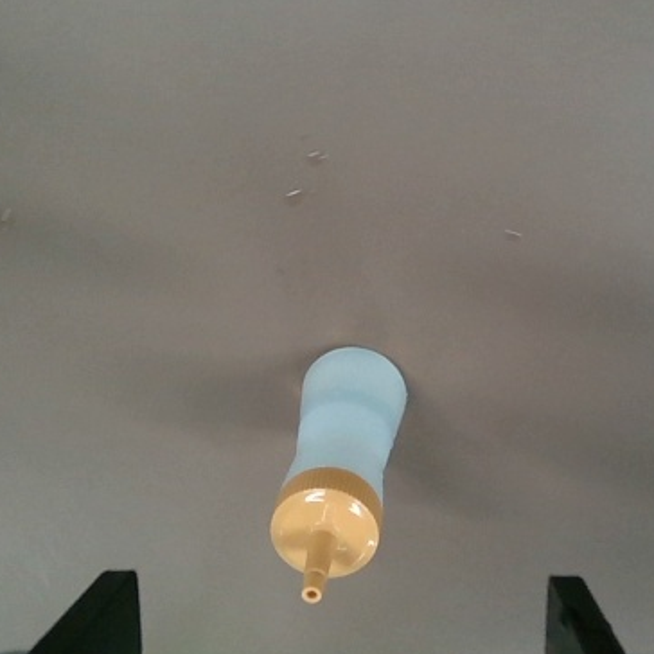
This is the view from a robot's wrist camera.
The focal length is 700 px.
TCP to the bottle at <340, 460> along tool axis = 18 cm.
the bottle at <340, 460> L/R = Left.
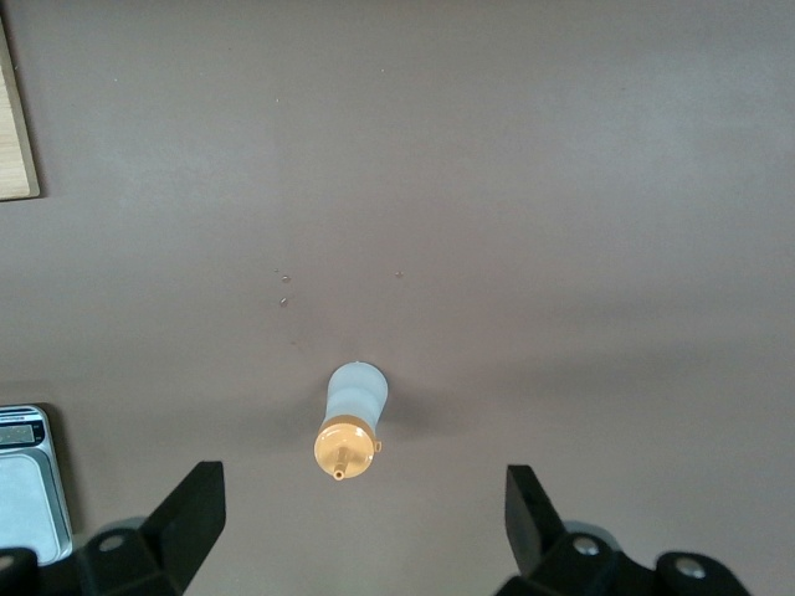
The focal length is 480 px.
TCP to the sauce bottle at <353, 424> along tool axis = 25 cm.
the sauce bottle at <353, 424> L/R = Left.
